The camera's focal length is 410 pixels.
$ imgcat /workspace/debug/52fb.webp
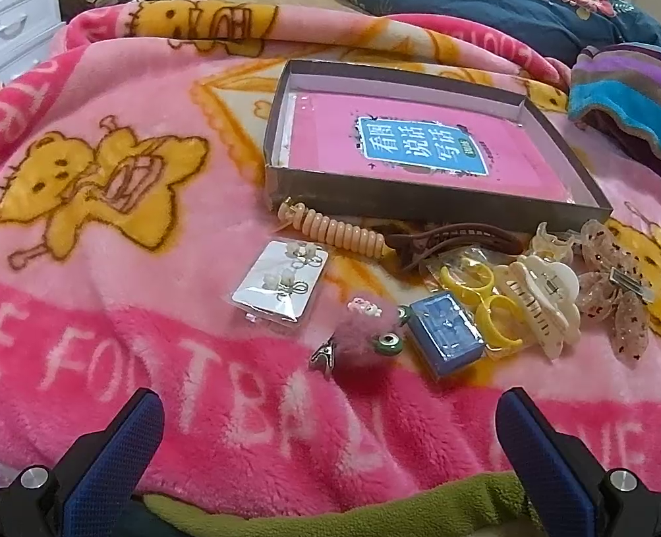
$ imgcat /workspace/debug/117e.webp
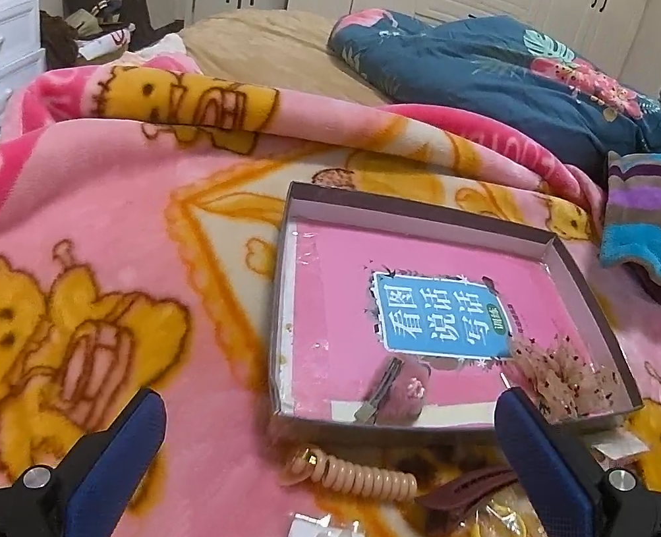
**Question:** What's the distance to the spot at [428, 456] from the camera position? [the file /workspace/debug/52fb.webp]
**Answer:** The camera is 7.5 inches from the spot at [428, 456].

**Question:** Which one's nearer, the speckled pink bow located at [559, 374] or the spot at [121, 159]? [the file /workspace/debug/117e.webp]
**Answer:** The speckled pink bow located at [559, 374] is nearer.

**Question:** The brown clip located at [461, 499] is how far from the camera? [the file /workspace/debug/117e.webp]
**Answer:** Its depth is about 7.6 inches.

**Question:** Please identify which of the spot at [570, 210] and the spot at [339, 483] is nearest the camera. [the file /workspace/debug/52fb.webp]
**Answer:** The spot at [339, 483] is closer.

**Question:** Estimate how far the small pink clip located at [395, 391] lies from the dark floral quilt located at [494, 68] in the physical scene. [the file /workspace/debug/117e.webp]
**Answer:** Looks like 23.9 inches.

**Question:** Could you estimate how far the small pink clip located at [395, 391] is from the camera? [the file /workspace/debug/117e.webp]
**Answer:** Maybe 9.5 inches.

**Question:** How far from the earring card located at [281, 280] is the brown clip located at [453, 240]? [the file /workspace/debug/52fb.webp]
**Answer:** Roughly 4.7 inches in a straight line.

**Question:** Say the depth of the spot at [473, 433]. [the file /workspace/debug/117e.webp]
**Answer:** Roughly 8.9 inches.

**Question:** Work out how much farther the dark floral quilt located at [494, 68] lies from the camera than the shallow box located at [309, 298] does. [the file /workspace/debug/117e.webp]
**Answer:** By about 11.1 inches.

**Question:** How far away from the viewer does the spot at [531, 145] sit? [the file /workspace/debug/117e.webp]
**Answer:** 21.1 inches from the camera.

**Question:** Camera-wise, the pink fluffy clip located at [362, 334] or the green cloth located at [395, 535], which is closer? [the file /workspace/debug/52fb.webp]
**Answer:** The green cloth sits closer.

